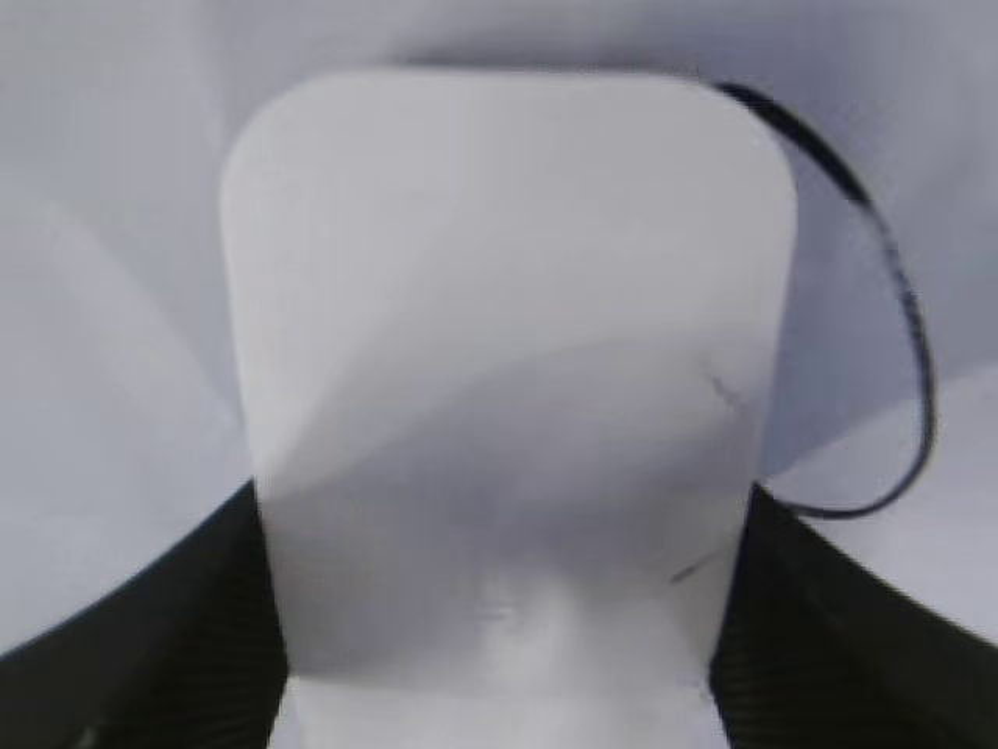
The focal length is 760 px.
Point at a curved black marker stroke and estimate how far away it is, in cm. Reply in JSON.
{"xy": [923, 367], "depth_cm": 11.8}
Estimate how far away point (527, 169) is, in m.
0.080
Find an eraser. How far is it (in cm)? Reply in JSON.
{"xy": [499, 312], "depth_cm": 8.5}
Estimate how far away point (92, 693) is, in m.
0.065
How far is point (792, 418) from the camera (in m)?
0.124
